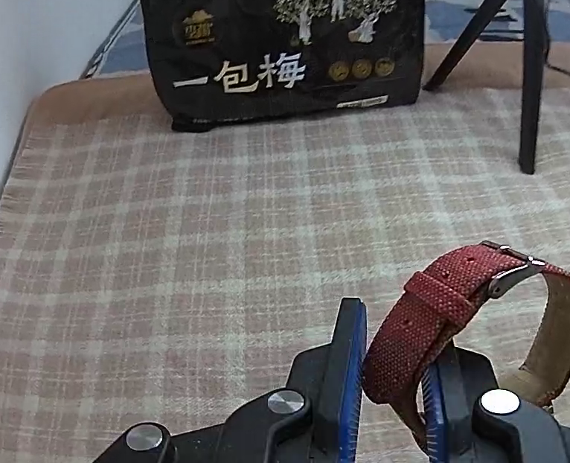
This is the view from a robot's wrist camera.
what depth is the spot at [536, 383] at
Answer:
11.8 cm.
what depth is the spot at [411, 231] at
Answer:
31.0 cm.
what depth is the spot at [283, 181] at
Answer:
35.6 cm.
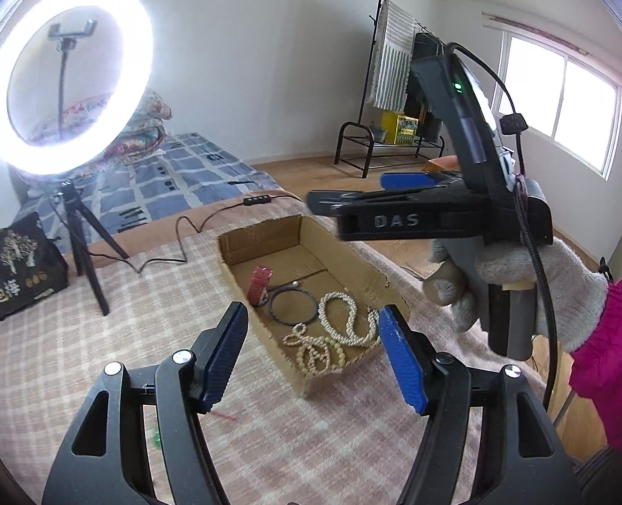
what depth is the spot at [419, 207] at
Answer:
11.3 cm.
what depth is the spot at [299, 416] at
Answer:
23.1 cm.
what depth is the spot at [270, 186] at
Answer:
72.3 cm.
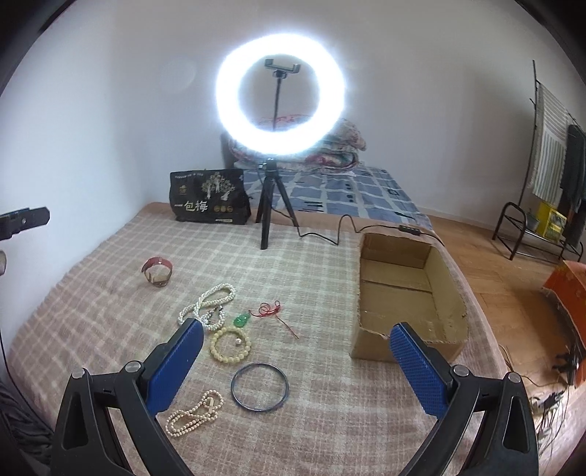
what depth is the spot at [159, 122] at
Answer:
61.8 cm.
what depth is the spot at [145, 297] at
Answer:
34.6 cm.
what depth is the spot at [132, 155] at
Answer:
54.2 cm.
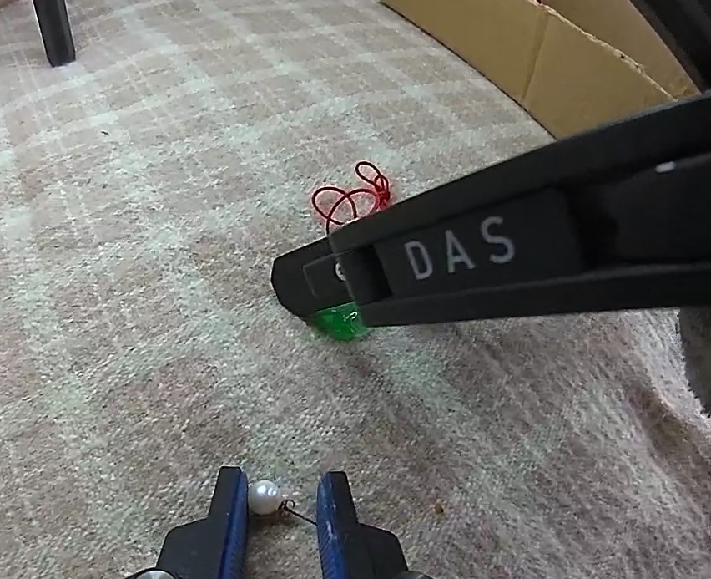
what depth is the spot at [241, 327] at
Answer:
14.5 cm.
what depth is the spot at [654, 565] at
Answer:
12.5 cm.
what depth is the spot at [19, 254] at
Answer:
14.4 cm.
